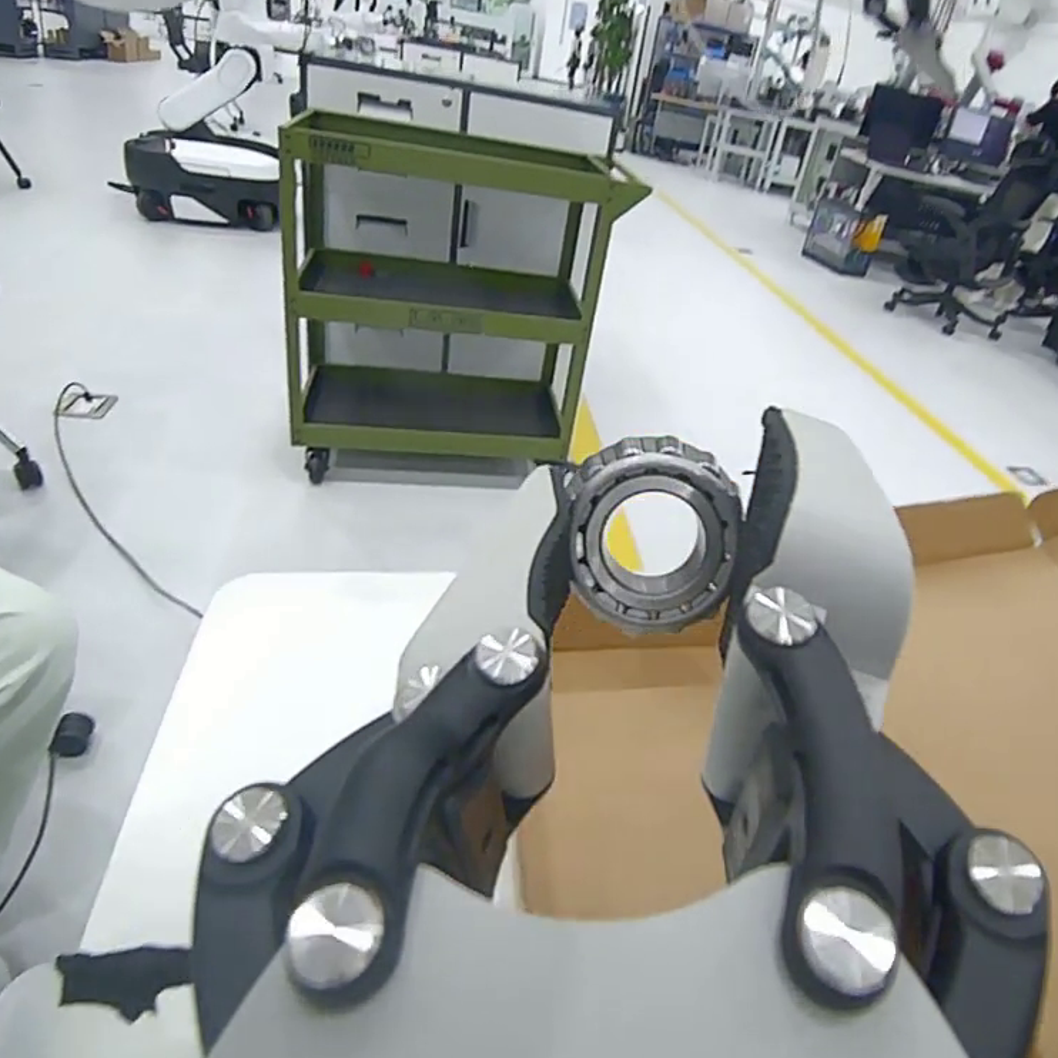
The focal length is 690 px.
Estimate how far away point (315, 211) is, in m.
1.52
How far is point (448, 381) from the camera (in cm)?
178.9
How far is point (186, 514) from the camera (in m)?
1.41
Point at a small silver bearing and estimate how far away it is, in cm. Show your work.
Location: (648, 605)
Edges: (657, 438), (657, 630)
Apparent size = 630 − 438 = 192 px
Real size ≈ 3.5 cm
Distance = focal length × real size / apparent size = 690 × 3.5 / 192 = 12.6 cm
